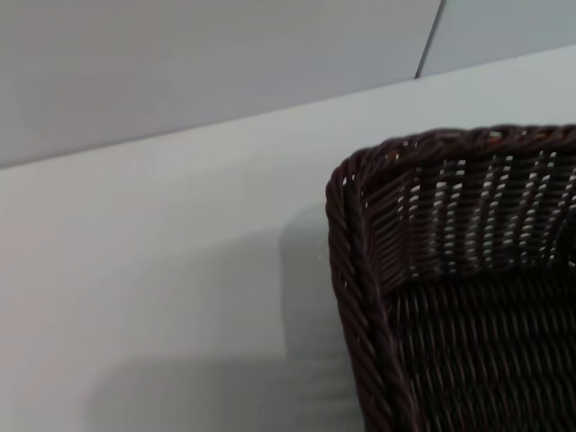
Say the depth of the spot at (315, 389). In cm, please. Roughly is fine. Write numbers in words. -> forty centimetres
Is the spot at (354, 34) nearer the camera than the spot at (162, 406) is? -> no
depth from camera for the spot at (112, 331)
In cm, please. Roughly is fine. Write numbers in words. -> forty-one centimetres
which one closer to camera, the spot at (318, 127) or the spot at (29, 400)? -> the spot at (29, 400)
Give the depth of the spot at (267, 370) relative to the camera. In cm, please. Roughly is fine. Write numbers in words. -> forty centimetres
